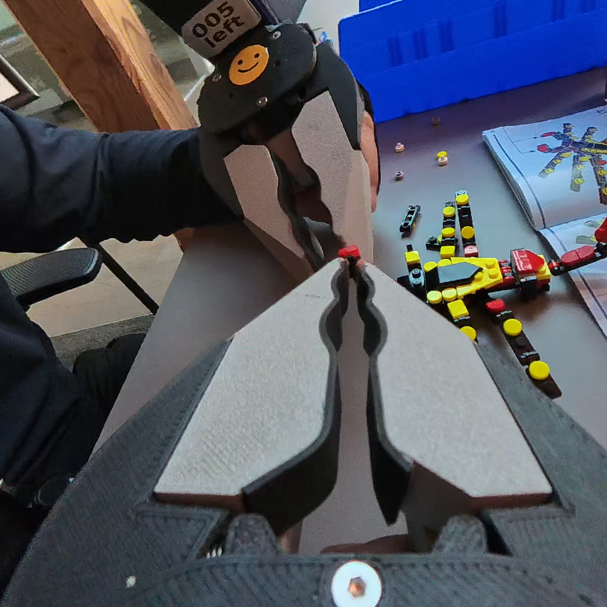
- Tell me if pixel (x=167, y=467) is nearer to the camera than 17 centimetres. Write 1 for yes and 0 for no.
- 1
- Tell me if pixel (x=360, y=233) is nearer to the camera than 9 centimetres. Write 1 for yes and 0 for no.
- 0
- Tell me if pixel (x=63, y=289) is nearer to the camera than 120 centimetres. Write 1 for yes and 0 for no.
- 1
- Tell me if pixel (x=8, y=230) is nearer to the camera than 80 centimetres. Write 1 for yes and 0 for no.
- 1
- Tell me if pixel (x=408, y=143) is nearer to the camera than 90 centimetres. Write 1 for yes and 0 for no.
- 1
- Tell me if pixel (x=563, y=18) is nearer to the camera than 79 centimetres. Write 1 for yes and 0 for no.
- 1
